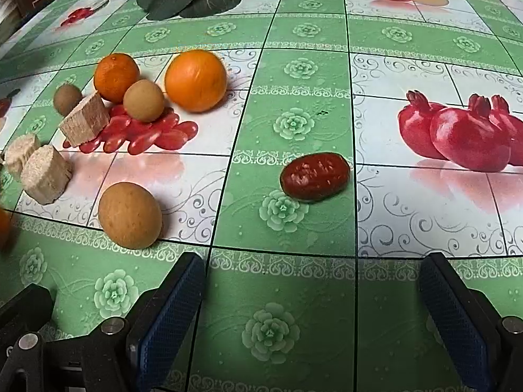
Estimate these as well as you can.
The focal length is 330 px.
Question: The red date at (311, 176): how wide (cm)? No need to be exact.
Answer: 2 cm

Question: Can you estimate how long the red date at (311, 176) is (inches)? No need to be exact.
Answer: 1 in

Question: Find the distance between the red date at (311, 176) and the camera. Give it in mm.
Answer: 128 mm

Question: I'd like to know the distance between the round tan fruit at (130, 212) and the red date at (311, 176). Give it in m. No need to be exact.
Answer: 0.07 m

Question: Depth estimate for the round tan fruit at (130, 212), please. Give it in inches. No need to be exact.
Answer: 4 in

